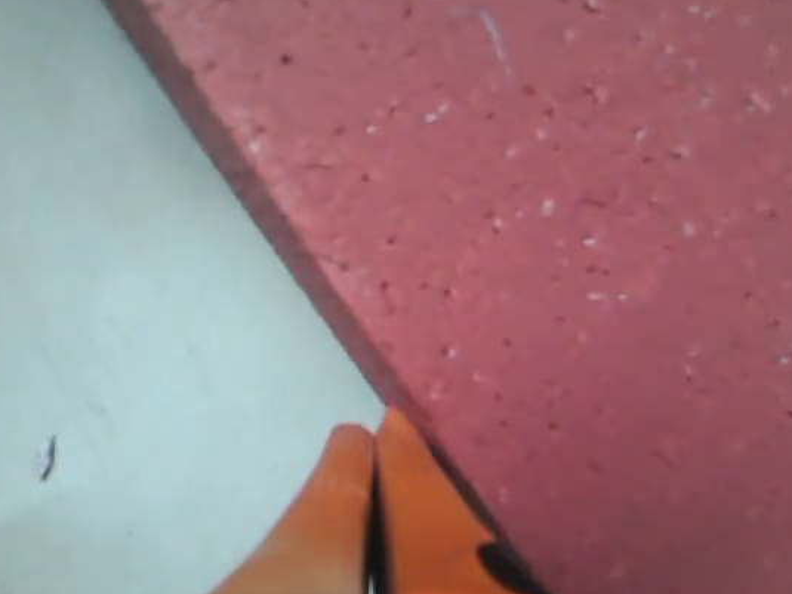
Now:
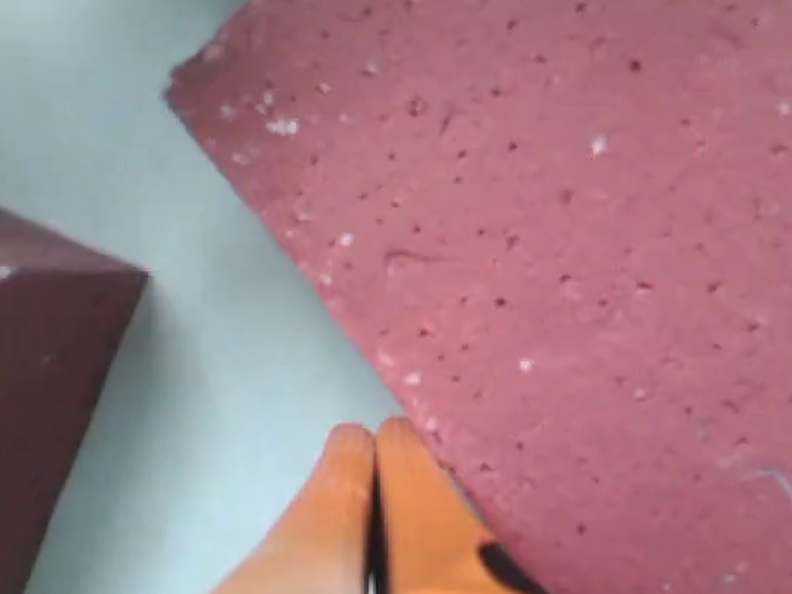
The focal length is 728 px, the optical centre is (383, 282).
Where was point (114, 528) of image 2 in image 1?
out of view
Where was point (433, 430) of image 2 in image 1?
moved
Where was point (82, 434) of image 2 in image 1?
out of view
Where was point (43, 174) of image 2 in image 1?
out of view
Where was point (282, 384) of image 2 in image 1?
[1, 94]
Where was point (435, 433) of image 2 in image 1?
moved
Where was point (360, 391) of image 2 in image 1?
[86, 106]
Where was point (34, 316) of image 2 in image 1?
out of view
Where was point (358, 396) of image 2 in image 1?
[84, 111]
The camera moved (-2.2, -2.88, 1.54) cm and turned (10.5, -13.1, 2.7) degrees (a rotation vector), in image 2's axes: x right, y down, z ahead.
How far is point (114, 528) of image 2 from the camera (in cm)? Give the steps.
In image 1: out of view, so can't triangulate
Estimated depth ~ 16.8 cm
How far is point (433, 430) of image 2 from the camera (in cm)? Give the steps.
In image 1: it moved, so can't triangulate
Estimated depth ~ 10.3 cm
